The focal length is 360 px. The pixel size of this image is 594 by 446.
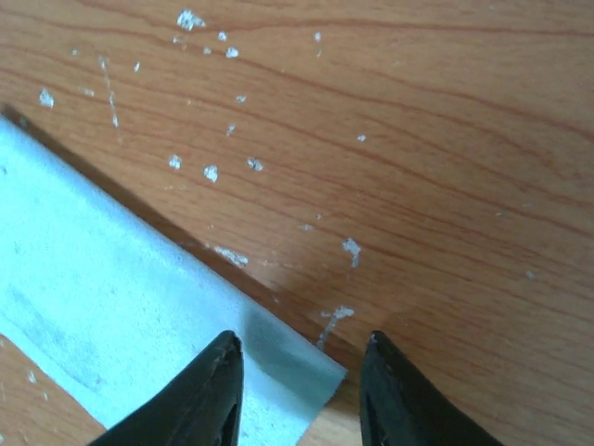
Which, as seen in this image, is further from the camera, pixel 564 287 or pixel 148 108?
pixel 148 108

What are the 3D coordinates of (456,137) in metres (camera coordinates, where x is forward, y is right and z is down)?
(0.087, 0.039, -0.020)

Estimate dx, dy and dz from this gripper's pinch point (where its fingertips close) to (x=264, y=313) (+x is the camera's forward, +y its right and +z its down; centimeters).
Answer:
(0.7, -1.1, -0.6)

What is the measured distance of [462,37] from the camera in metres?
0.085

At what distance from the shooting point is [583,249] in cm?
8.2

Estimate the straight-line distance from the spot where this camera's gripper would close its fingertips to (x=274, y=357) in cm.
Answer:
1.2

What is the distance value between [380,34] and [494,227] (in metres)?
0.055

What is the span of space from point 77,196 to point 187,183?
1.59 inches

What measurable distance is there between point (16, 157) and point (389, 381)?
13.4 centimetres

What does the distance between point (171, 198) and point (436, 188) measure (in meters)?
0.075

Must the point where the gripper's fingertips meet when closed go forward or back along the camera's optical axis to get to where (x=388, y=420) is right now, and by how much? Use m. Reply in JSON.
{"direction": "back", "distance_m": 0.025}

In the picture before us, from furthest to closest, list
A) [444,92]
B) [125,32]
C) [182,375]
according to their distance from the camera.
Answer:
[125,32] > [444,92] > [182,375]

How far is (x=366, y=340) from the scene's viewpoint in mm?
97

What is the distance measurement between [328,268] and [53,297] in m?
0.096

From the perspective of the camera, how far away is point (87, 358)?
4.76 inches

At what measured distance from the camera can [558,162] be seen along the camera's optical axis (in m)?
0.082

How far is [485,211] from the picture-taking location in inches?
3.43

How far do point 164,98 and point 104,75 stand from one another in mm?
23

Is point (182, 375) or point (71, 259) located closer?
point (182, 375)

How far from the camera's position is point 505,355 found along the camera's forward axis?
0.089 metres

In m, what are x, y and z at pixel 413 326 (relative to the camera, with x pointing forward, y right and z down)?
(0.094, 0.030, 0.027)

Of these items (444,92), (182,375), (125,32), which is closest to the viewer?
(182,375)

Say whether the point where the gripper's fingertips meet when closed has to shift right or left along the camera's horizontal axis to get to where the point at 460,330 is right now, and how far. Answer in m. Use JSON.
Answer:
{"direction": "right", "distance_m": 0.040}

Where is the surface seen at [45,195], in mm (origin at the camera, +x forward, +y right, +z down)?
(120, -84, -9)

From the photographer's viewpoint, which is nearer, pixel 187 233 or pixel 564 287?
pixel 564 287

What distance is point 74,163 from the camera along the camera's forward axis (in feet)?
0.383

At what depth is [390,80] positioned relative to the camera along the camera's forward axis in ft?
0.296
